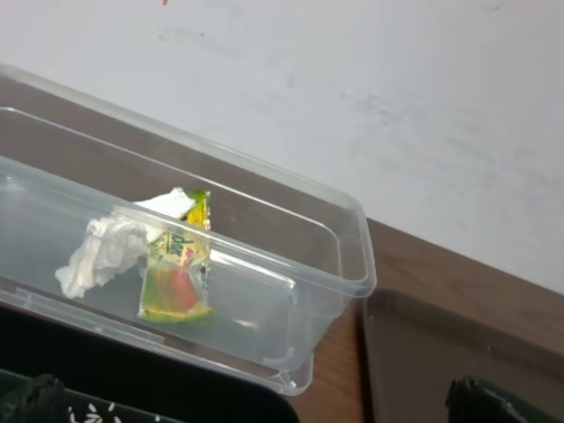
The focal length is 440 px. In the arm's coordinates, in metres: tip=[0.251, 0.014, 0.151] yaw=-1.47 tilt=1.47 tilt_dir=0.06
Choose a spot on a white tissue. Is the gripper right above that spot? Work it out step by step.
White tissue: pixel (116, 238)
Where the gripper would land: below the picture
Error right in the picture ≈ -0.057 m
Error up in the picture ≈ 0.164 m
Picture right, in the arm's axes = (cos(yaw), sin(yaw)) = (cos(-1.47), sin(-1.47)) = (0.101, -0.995)
Picture up, in the arm's axes = (-sin(yaw), cos(yaw)) = (0.995, 0.101)
Move = error right × picture right + error up × picture up = -0.057 × (0.101, -0.995) + 0.164 × (0.995, 0.101) = (0.157, 0.073) m
New position = tip + move = (0.251, 0.014) + (0.157, 0.073) = (0.408, 0.087) m
Length of the move = √(0.157² + 0.073²) = 0.173 m
Lined up (within 0.02 m)? 0.173 ≥ 0.02, so no
